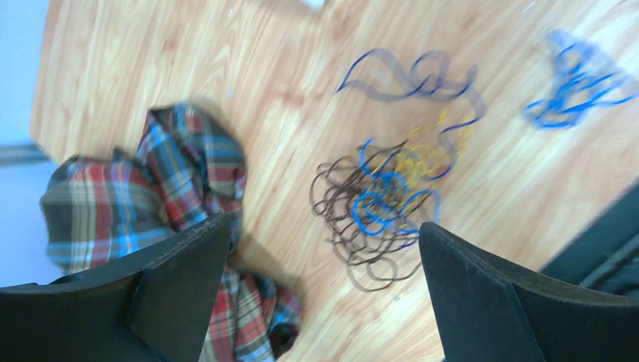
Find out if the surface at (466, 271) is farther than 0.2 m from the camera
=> nope
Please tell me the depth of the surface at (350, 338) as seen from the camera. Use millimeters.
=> Close to 369 mm.
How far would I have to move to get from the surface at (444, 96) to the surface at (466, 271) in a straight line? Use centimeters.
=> Looks like 22.0 cm.
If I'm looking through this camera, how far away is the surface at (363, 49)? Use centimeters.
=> The camera is 30.3 cm from the surface at (363, 49).
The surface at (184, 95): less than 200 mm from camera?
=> nope
